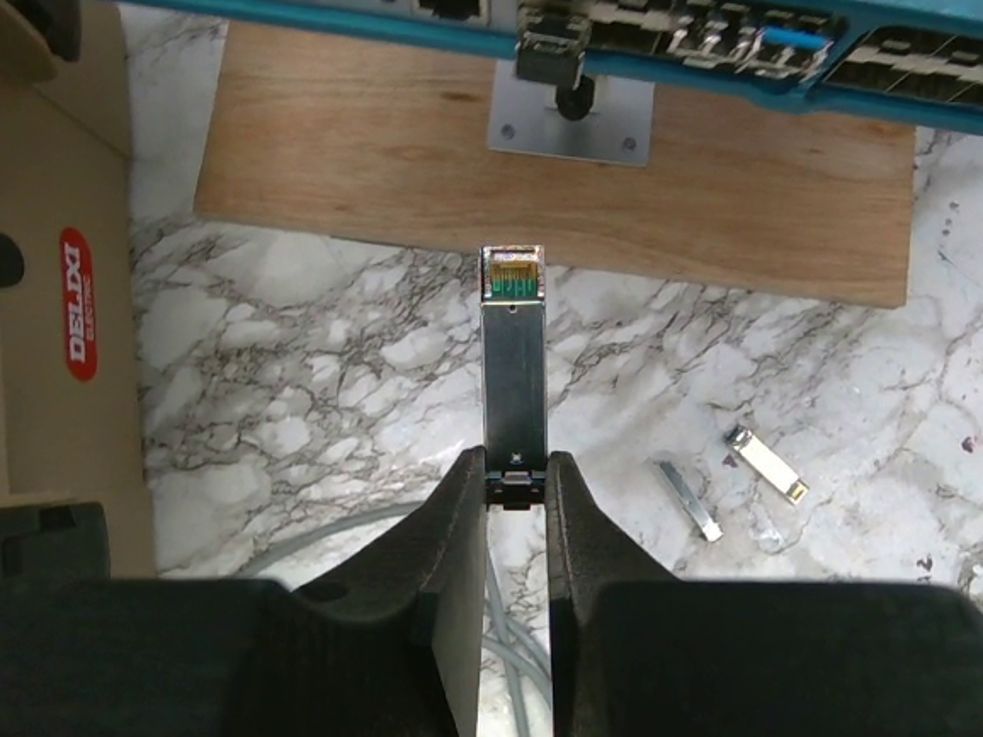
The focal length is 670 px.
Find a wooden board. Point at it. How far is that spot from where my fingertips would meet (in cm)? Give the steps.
Where the fingertips would meet: at (519, 467), depth ~ 14.9 cm
Wooden board: at (342, 137), depth ~ 40.7 cm
Forward = object depth - fingertip depth = 40.7 - 14.9 = 25.8 cm
Right of the fingertips ~ -12.0 cm
Down from the fingertips ~ -17.0 cm
Distance = sqrt(forward**2 + right**2 + down**2) = sqrt(25.8**2 + (-12.0)**2 + (-17.0)**2) = 33.1 cm
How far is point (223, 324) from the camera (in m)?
0.406
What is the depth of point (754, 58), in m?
0.125
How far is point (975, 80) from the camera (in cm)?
13.7
